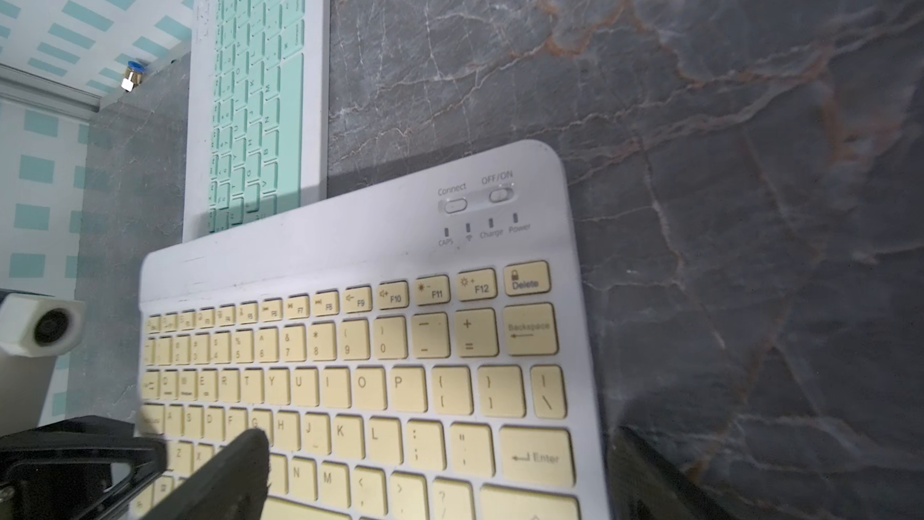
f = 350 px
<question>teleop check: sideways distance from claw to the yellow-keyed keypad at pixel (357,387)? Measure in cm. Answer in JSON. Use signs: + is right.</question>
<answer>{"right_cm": -3.2}</answer>
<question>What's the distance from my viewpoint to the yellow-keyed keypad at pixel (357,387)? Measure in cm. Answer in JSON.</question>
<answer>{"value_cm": 13.6}</answer>
